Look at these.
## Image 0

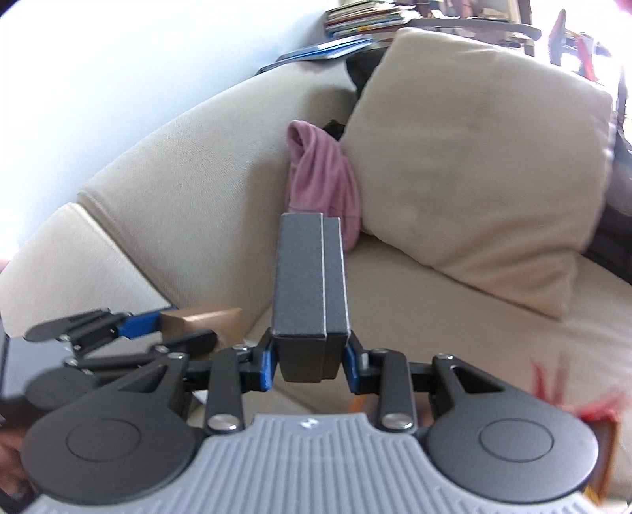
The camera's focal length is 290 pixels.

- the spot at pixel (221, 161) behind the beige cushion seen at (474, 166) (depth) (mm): 80
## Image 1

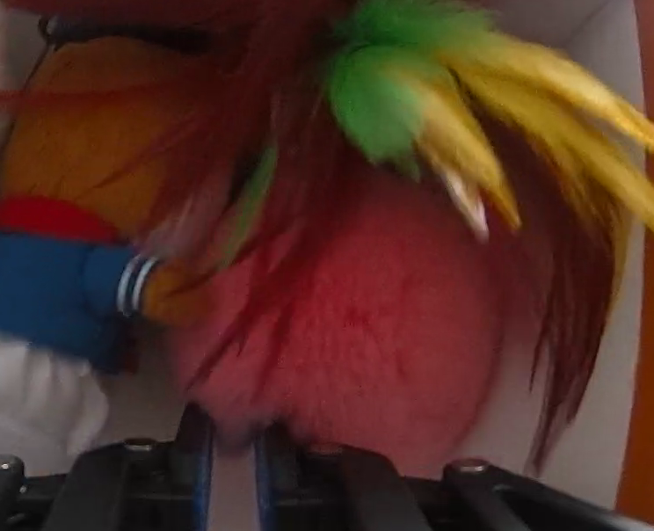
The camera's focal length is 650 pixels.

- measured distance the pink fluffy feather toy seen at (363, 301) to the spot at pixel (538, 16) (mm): 87
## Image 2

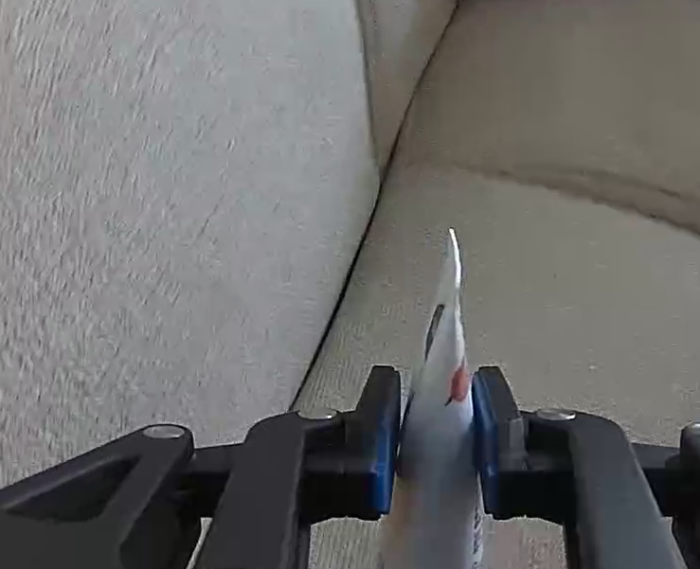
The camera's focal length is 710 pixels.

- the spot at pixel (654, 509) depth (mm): 77
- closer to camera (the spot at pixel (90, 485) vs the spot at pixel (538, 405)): spot at pixel (90, 485)
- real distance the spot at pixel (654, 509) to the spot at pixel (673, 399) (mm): 220
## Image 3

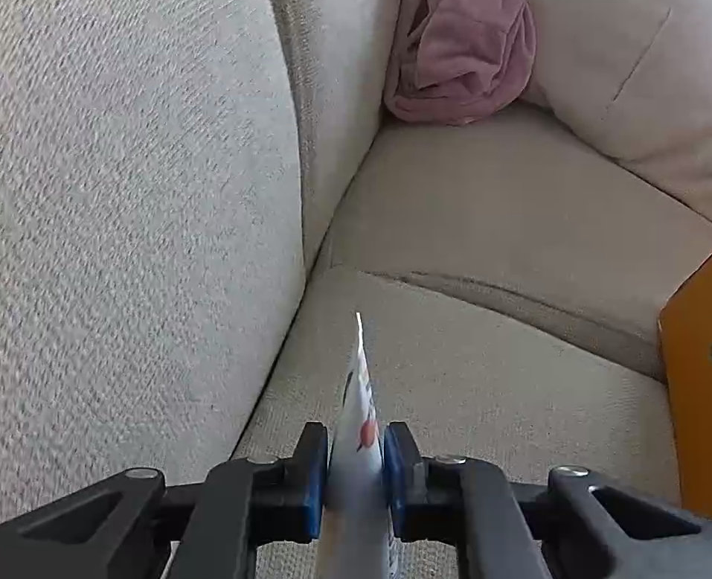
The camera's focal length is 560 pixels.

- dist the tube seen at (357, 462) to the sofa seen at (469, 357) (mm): 222
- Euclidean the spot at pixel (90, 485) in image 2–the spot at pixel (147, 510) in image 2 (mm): 12
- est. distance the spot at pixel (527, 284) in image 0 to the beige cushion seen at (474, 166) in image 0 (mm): 158
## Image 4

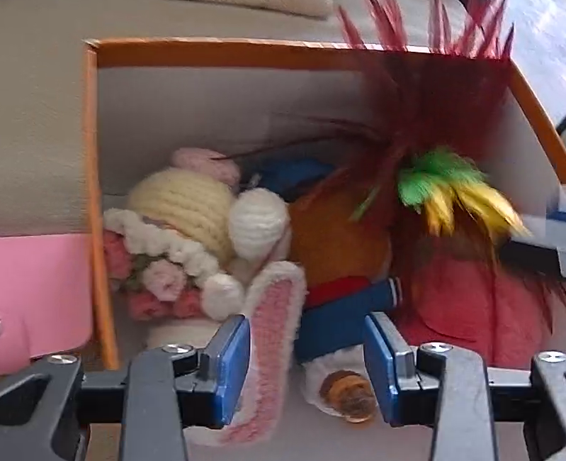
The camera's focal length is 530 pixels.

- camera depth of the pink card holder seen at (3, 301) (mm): 224
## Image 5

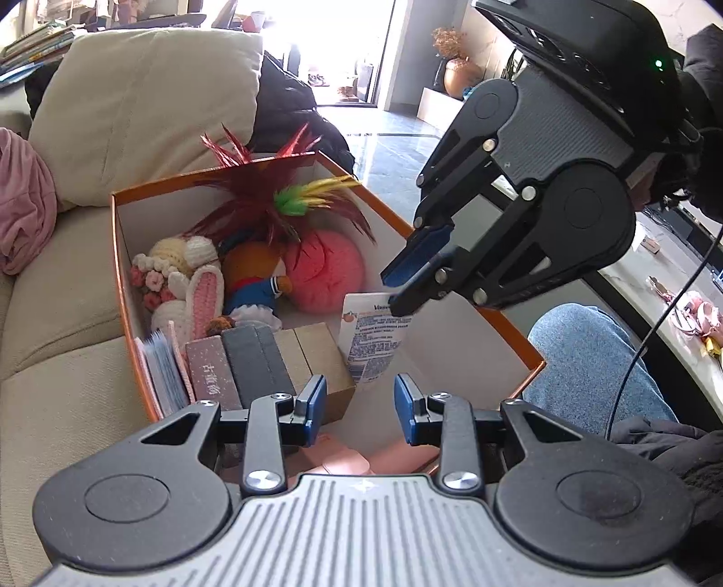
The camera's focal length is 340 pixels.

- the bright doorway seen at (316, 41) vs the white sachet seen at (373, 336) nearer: white sachet
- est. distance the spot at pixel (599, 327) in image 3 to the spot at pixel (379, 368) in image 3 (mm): 166
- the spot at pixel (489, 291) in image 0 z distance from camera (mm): 311
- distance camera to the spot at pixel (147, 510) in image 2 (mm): 80
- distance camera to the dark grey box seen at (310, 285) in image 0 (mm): 114
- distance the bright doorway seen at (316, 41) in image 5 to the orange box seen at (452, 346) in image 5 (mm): 3035
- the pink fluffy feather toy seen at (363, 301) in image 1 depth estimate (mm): 135
